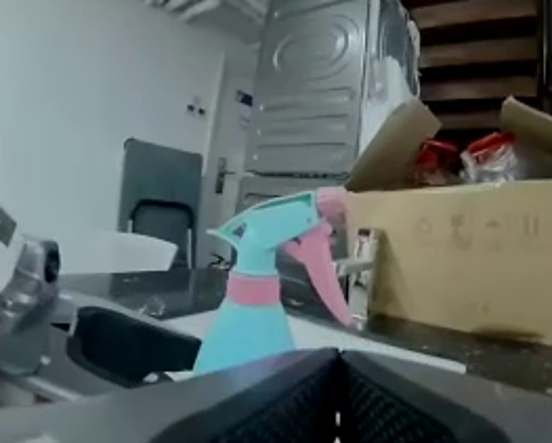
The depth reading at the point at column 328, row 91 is 98.1cm.
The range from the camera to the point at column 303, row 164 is 104.0cm.
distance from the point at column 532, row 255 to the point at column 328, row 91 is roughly 79.7cm
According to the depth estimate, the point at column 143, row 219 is 221.5cm from the camera.
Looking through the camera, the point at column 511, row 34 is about 138.4cm away.
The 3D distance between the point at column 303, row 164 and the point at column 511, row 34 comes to 163.2cm.
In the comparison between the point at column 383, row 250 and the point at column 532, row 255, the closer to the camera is the point at column 532, row 255.
